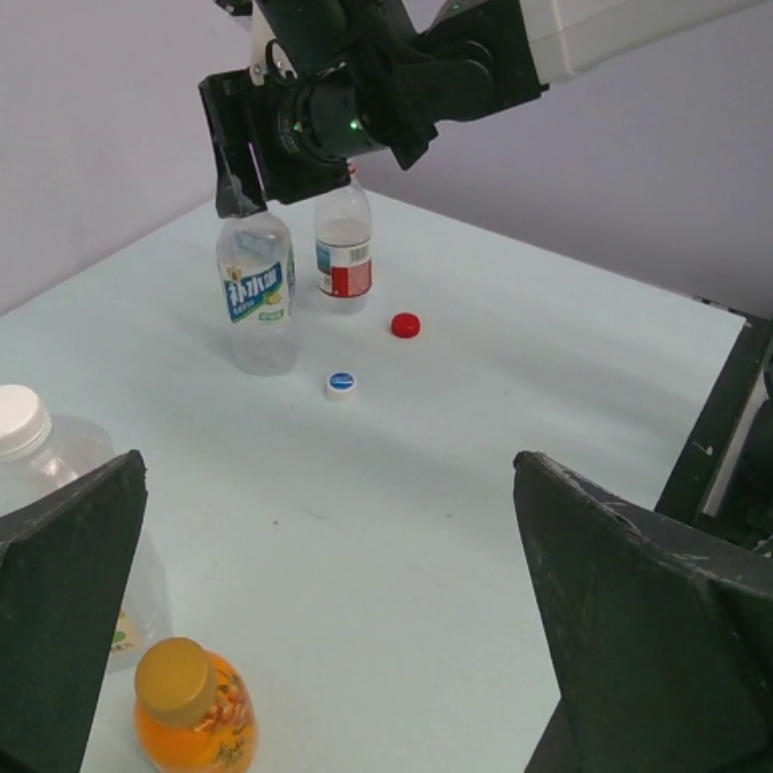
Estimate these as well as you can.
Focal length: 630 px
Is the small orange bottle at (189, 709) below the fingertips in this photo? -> Yes.
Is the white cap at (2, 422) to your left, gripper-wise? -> Yes
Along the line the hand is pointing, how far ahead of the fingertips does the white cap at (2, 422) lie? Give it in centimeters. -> About 10 cm.
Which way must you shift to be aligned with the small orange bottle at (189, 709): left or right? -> I'm going with left.
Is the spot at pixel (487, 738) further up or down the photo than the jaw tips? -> In the photo, the spot at pixel (487, 738) appears further down.
